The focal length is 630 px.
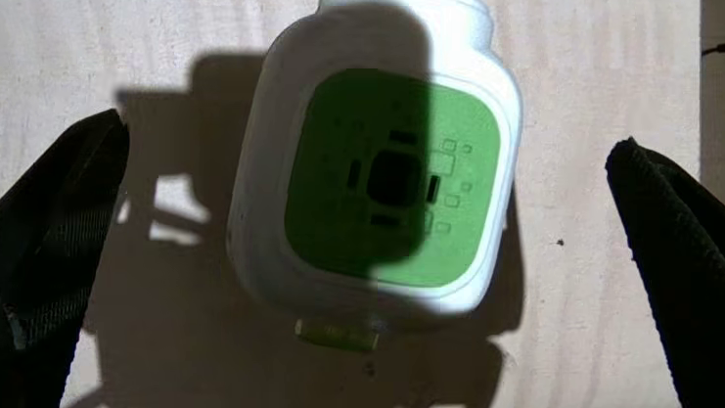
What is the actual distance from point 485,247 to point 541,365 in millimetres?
118

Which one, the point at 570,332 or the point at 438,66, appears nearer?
the point at 438,66

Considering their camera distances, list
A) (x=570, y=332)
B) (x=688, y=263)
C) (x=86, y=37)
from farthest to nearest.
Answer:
1. (x=570, y=332)
2. (x=86, y=37)
3. (x=688, y=263)

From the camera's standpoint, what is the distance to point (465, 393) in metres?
0.219

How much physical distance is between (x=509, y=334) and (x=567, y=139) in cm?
6.7

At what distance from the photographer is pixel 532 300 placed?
219 millimetres

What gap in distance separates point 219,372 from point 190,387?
0.010 metres

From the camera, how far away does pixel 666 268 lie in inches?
4.02

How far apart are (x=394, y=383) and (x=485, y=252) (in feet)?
0.348

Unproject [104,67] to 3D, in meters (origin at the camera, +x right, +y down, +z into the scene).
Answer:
(-0.077, -0.041, 0.183)

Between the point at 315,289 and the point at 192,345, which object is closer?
the point at 315,289

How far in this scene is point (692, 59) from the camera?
0.217 m

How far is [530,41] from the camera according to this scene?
0.677 feet

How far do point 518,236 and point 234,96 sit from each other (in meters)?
0.102

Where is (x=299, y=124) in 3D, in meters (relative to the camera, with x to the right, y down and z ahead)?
(-0.011, -0.014, 0.112)

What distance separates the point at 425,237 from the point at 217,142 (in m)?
0.096

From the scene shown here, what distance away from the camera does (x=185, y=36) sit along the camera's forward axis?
0.609 feet

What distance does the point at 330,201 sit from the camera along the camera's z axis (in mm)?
113

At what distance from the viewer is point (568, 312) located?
0.222 metres

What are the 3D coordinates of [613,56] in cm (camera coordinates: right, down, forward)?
(8.1, -4.8, 21.2)

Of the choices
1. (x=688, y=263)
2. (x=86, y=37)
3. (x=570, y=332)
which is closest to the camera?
(x=688, y=263)

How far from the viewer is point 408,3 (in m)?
0.115

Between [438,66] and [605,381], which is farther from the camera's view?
[605,381]
